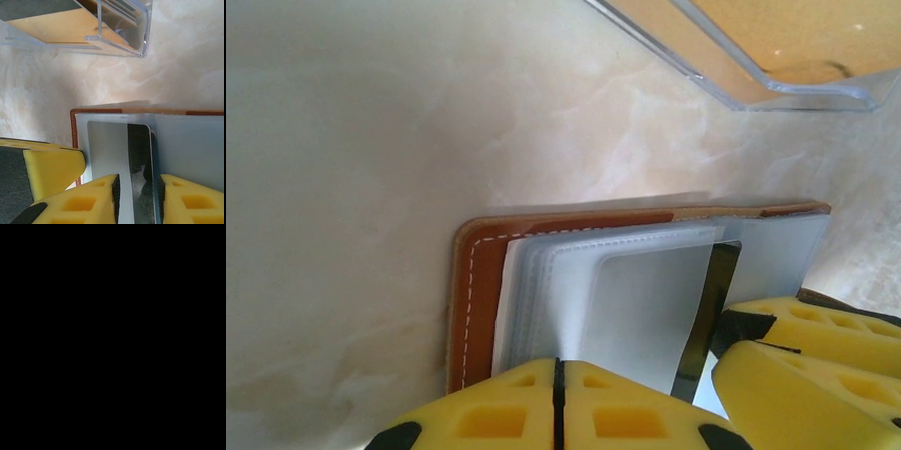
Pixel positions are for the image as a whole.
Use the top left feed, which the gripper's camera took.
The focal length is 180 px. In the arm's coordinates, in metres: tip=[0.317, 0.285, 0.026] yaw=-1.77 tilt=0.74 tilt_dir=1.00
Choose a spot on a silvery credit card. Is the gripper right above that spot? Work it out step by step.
Silvery credit card: pixel (105, 150)
Where the gripper would land: (151, 175)
Error right in the picture ~ -0.038 m
Error up in the picture ~ 0.005 m
Picture right, in the arm's axes = (cos(yaw), sin(yaw)) = (cos(-1.77), sin(-1.77)) = (-0.198, -0.980)
Picture up, in the arm's axes = (-sin(yaw), cos(yaw)) = (0.980, -0.198)
Move = error right * picture right + error up * picture up = -0.038 * (-0.198, -0.980) + 0.005 * (0.980, -0.198) = (0.012, 0.036) m
Target = tip + move = (0.317, 0.285) + (0.012, 0.036) = (0.329, 0.321) m
Length of the move = sqrt(0.012**2 + 0.036**2) = 0.038 m
Lined up (within 0.02 m)? 0.038 >= 0.02, so no
